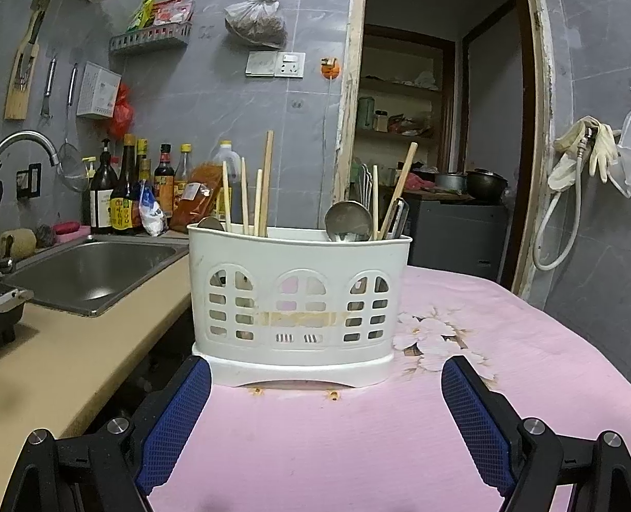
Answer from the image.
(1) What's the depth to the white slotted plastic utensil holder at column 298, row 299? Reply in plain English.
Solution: It's 23.0 cm away.
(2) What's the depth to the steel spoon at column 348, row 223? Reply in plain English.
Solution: The depth is 27.8 cm.
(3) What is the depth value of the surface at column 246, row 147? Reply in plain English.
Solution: About 87.3 cm.
